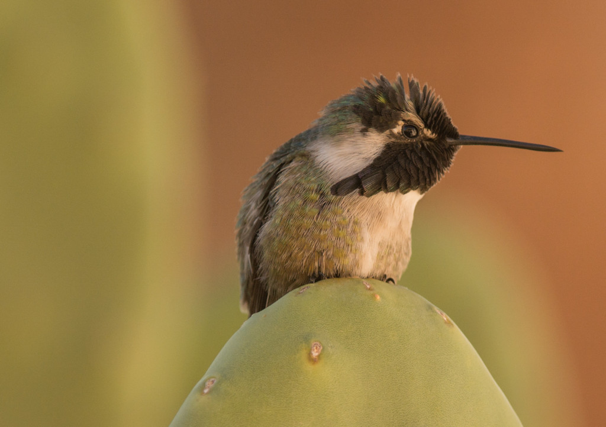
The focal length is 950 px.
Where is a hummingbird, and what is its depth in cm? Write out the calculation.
Location: (348, 191)
Edges: (241, 285), (442, 104)
Span in pixels = √((442 - 241)² + (285 - 104)²) = 270 px
Actual span ≈ 4.3 cm
Distance from the camera = focal length × actual span / span in pixels = 950 × 4.3 / 270 = 15.1 cm
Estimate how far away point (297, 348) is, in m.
0.115
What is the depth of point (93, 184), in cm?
16.1
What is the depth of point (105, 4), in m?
0.165
